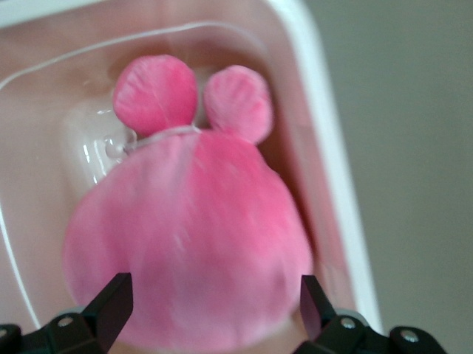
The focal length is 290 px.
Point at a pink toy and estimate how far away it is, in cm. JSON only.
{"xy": [193, 215], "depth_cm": 16.8}
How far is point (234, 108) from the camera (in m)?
0.214
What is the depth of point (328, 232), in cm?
20.1
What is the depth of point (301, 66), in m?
0.175
